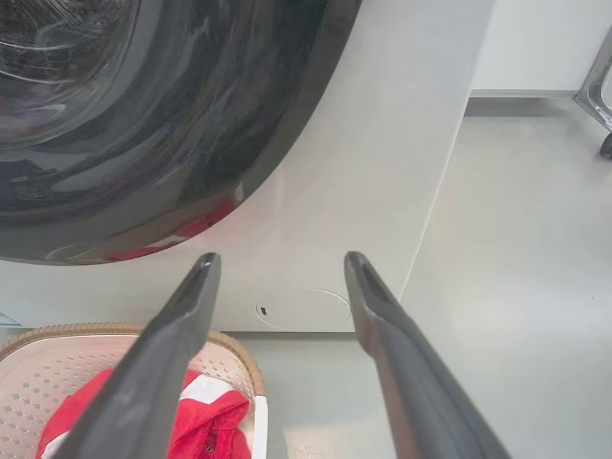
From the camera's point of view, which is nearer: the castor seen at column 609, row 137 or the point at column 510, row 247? Out of the castor seen at column 609, row 137 and the point at column 510, row 247, closest to the camera is the point at column 510, row 247.
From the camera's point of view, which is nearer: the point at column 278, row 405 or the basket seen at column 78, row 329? Out of the point at column 278, row 405 and the basket seen at column 78, row 329, closest to the camera is the basket seen at column 78, row 329.
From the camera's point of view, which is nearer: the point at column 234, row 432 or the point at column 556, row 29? Out of the point at column 234, row 432 and the point at column 556, row 29, closest to the camera is the point at column 234, row 432.
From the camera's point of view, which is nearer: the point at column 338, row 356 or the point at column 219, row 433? Out of the point at column 338, row 356 and the point at column 219, row 433, closest to the camera is the point at column 219, row 433.
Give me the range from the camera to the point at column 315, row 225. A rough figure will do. The photo places the point at column 315, row 225 at a depth of 26 centimeters.
